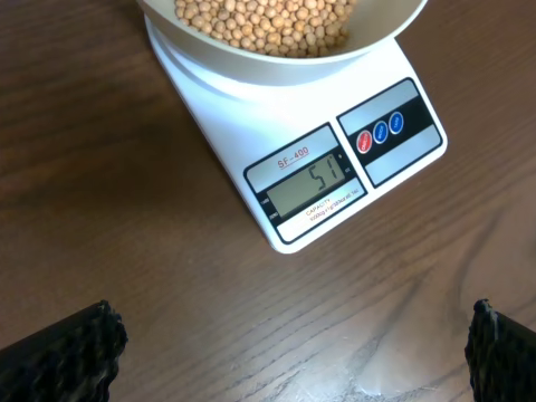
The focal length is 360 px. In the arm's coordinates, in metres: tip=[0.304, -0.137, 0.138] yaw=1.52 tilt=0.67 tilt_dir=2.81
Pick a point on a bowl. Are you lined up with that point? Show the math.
Bowl: pixel (381, 17)
Where the gripper would land if lowered vertically: (248, 293)
Offset right in the picture ≈ 0.055 m
Offset up in the picture ≈ 0.144 m
Picture right, in the arm's axes = (cos(yaw), sin(yaw)) = (cos(1.52), sin(1.52)) = (0.051, 0.999)
Picture up, in the arm's axes = (-sin(yaw), cos(yaw)) = (-0.999, 0.051)
Move = offset right × picture right + offset up × picture up = 0.055 × (0.051, 0.999) + 0.144 × (-0.999, 0.051) = (-0.141, 0.062) m
Goal = tip + move = (0.304, -0.137) + (-0.141, 0.062) = (0.163, -0.075) m
Distance to move = √((-0.141)² + 0.062²) = 0.154 m
Lined up (within 0.02 m)? 0.154 ≥ 0.02, so no
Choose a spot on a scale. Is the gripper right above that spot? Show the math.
Scale: pixel (322, 141)
Where the gripper would land if lowered vertically: (248, 293)
Offset right in the picture ≈ 0.043 m
Offset up in the picture ≈ 0.098 m
Picture right, in the arm's axes = (cos(yaw), sin(yaw)) = (cos(1.52), sin(1.52)) = (0.051, 0.999)
Picture up, in the arm's axes = (-sin(yaw), cos(yaw)) = (-0.999, 0.051)
Move = offset right × picture right + offset up × picture up = 0.043 × (0.051, 0.999) + 0.098 × (-0.999, 0.051) = (-0.096, 0.048) m
Goal = tip + move = (0.304, -0.137) + (-0.096, 0.048) = (0.208, -0.089) m
Distance to move = √((-0.096)² + 0.048²) = 0.107 m
Lined up (within 0.02 m)? 0.107 ≥ 0.02, so no
